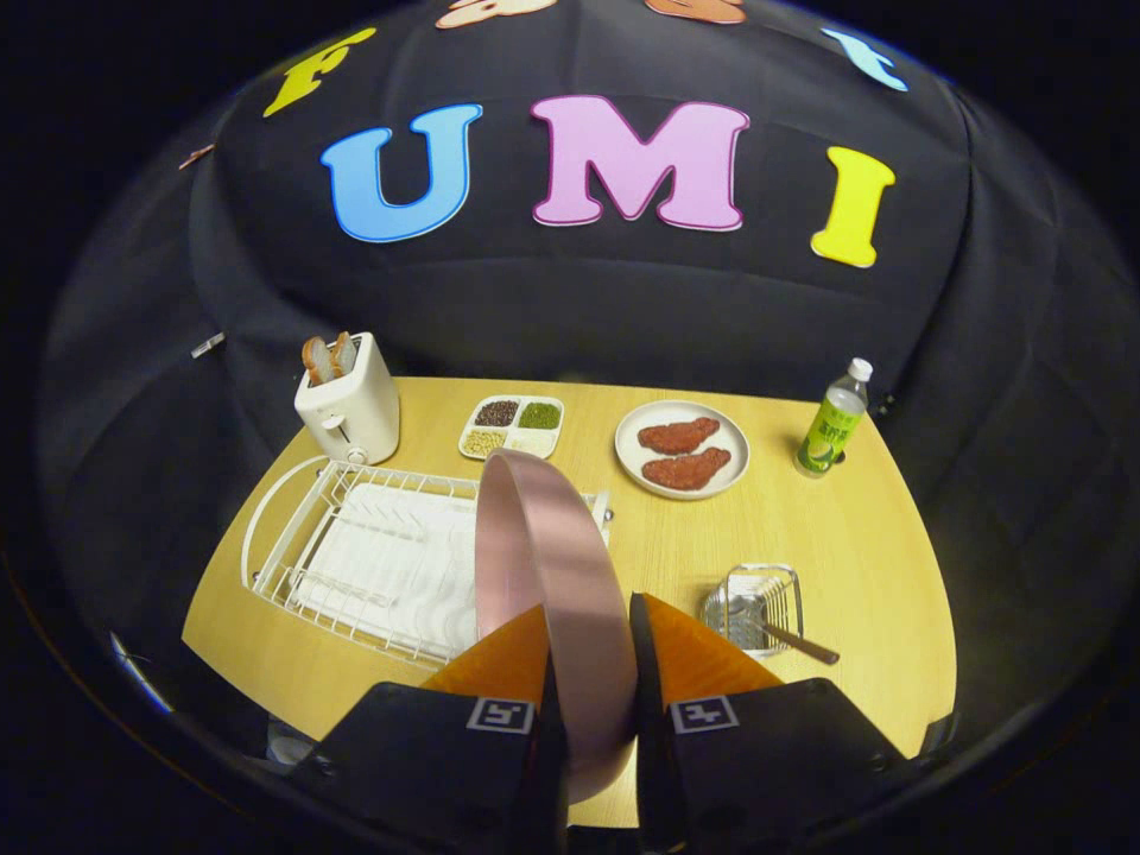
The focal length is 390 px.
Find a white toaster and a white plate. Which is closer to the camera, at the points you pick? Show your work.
White toaster: at (350, 404), depth ≈ 46.1 cm
White plate: at (682, 449), depth ≈ 56.5 cm
Compare the depths: 46.1 < 56.5
Answer: white toaster
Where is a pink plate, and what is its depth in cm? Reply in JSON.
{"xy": [550, 558], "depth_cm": 10.4}
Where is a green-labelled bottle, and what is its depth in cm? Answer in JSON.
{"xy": [833, 422], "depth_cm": 46.3}
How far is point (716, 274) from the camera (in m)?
0.627
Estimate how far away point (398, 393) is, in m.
0.708
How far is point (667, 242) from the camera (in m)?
0.587
